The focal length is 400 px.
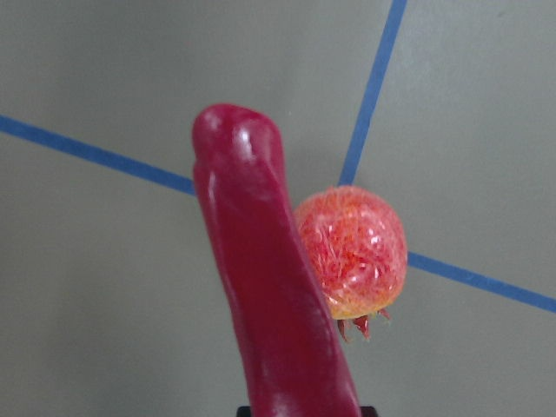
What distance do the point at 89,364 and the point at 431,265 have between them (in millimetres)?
246

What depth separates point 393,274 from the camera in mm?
218

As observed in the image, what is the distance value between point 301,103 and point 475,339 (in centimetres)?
21.3

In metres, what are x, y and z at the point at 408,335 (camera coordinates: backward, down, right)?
(-0.291, 0.091, 0.094)

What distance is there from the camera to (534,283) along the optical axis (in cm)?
30.0

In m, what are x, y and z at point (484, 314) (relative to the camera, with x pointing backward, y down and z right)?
(-0.297, 0.076, 0.152)

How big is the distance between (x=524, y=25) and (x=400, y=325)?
0.774ft

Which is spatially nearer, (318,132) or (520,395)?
(318,132)

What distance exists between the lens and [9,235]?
0.26 metres

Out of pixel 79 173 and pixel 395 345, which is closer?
pixel 79 173

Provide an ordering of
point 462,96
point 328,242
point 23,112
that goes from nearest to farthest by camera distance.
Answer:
point 328,242 < point 23,112 < point 462,96

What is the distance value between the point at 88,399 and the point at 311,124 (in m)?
0.24

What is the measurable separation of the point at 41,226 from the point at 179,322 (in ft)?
0.36

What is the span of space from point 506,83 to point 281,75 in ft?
0.54

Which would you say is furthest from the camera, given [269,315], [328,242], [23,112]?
[23,112]

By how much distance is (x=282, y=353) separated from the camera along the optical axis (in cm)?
14.9

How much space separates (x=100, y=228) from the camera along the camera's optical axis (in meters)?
0.27

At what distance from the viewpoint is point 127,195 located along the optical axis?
0.876 feet

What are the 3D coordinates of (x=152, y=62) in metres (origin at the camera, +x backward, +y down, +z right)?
(-0.266, -0.098, -0.083)

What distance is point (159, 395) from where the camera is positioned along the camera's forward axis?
0.896 ft

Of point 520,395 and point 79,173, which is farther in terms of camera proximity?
point 520,395

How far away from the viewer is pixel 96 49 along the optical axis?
0.26 m

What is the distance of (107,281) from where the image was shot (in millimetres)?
267
